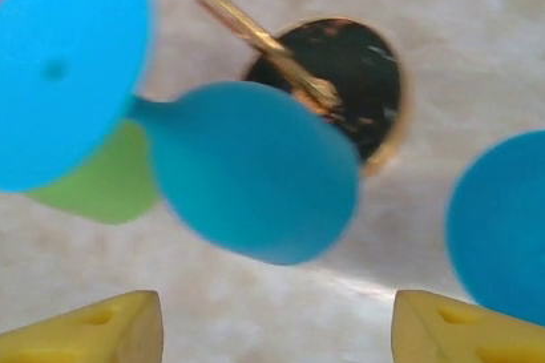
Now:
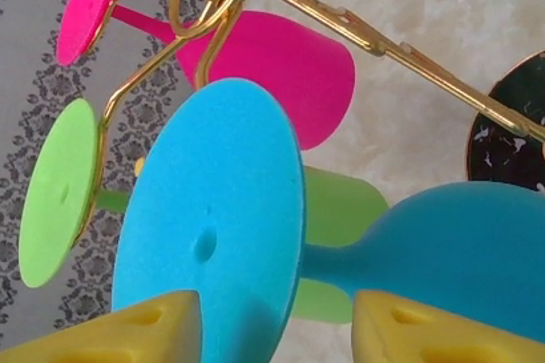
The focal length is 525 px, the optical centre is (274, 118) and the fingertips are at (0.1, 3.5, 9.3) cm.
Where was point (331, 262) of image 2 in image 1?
[149, 111]
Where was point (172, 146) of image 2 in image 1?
out of view
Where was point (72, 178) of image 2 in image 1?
out of view
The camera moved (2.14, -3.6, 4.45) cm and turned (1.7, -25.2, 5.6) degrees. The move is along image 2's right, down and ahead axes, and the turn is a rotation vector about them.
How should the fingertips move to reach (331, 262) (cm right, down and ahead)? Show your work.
Same point in image 1: (149, 111)
Lens distortion: small
Without the rotation = (149, 111) rotated by (-1.7, 25.2, -5.6) degrees = (384, 128)
Shift in y = 128 - 262 = -134 px
Pixels from centre = 128 - 118 = 10 px
Depth = (focal length * move down - pixels from centre * move ahead) / shift = (525 * (-3.6) - 10 * 4.45) / (-134) = (-1890 - 44.5) / (-134) = -1934.5 / (-134) = 14.4 cm
Right of the camera = (x - centre x) * depth / focal length = (331 - 274) * 14.4 / 525 = 1.6 cm
Down from the camera = (y - centre y) * depth / focal length = (262 - 118) * 14.4 / 525 = 3.9 cm
From the fingertips = (right, down, depth) - fingertips = (1.6, 3.9, 14.4) - (0.1, 3.5, 9.3) = (1.5, 0.4, 5.1) cm
Between the fingers? no
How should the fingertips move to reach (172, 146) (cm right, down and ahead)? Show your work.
Same point in image 1: out of view, so can't triangulate
Depth by eye: about 13.7 cm
Right of the camera = (x - centre x) * depth / focal length = (172 - 274) * 13.7 / 525 = -2.7 cm
Down from the camera = (y - centre y) * depth / focal length = (146 - 118) * 13.7 / 525 = 0.7 cm
From the fingertips = (right, down, depth) - fingertips = (-2.7, 0.7, 13.7) - (0.1, 3.5, 9.3) = (-2.8, -2.8, 4.4) cm
Between the fingers? no
